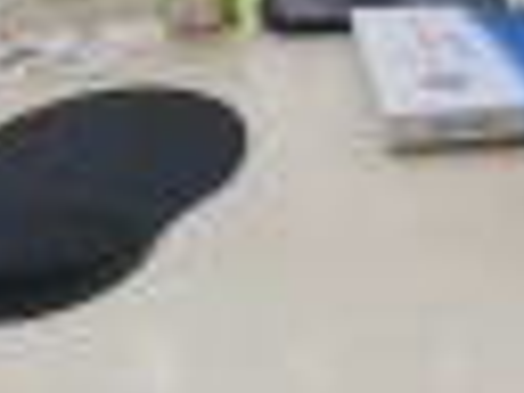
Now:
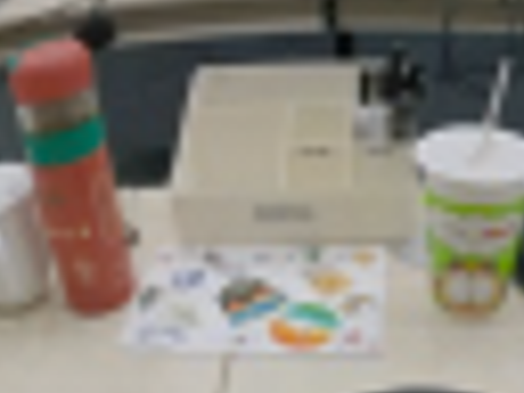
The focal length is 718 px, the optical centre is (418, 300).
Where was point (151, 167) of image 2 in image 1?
hidden
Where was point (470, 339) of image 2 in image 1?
[192, 59]
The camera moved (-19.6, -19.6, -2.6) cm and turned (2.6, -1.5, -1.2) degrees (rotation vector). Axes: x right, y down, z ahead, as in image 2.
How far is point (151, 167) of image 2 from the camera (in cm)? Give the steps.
In image 1: hidden, so can't triangulate
Estimated depth: about 201.5 cm
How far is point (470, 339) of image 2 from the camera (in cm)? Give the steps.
In image 1: (192, 59)
Lens distortion: too large to triangulate
Estimated depth: about 55.3 cm
